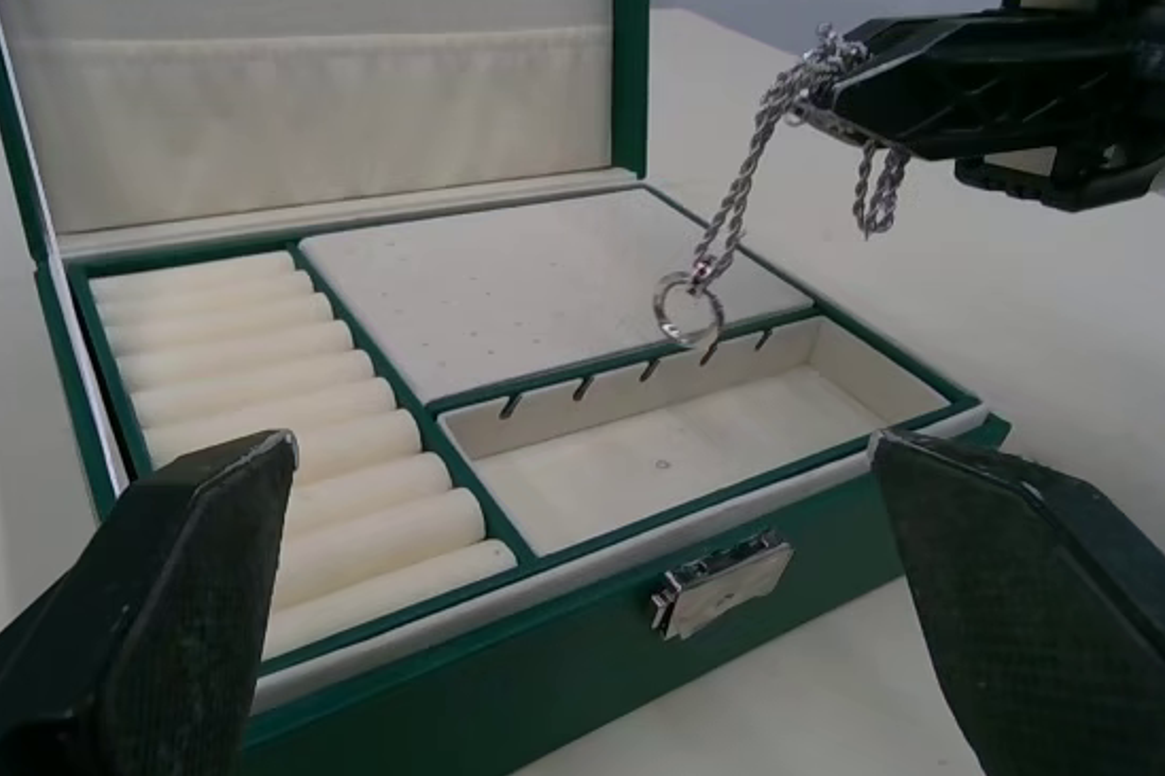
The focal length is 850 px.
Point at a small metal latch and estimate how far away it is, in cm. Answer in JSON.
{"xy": [714, 584], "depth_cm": 17.5}
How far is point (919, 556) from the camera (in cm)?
9.0
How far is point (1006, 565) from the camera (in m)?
0.075
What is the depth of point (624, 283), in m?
0.272
